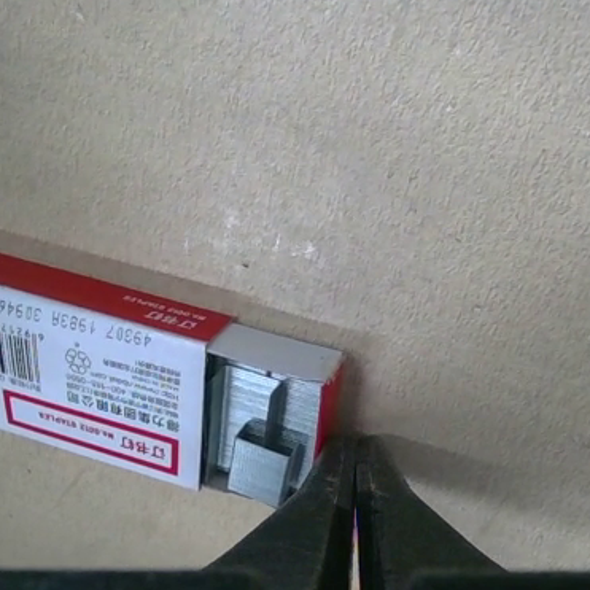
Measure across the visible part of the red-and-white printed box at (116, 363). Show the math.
Actual span ≈ 3.9 cm
Edge pixels: (90, 456), (138, 291)
Apparent span = √((138 − 90)² + (456 − 291)²) = 172 px
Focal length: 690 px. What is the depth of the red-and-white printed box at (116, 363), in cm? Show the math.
Distance from the camera = focal length × actual span ÷ apparent span = 690 × 3.9 ÷ 172 = 15.6 cm
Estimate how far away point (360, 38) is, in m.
0.11
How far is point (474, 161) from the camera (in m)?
0.12
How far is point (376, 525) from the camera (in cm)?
9.4
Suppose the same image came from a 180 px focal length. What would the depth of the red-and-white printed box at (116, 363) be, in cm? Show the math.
Distance from the camera = focal length × actual span ÷ apparent span = 180 × 3.9 ÷ 172 = 4.1 cm
